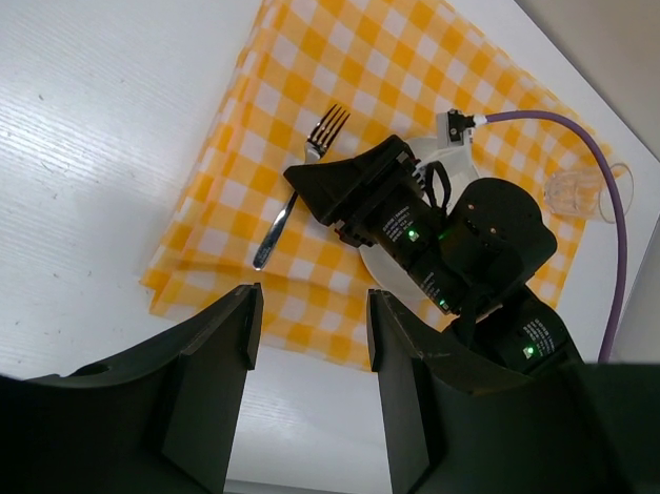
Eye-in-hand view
What's the camera's distance to the spot at [233, 255]?

about 417 millimeters

What's the camera's distance to the spot at [487, 338]?

about 311 millimeters

What's the camera's distance to the spot at [461, 203]?

about 285 millimeters

What's the camera's distance to the spot at [523, 343]?

about 305 millimeters

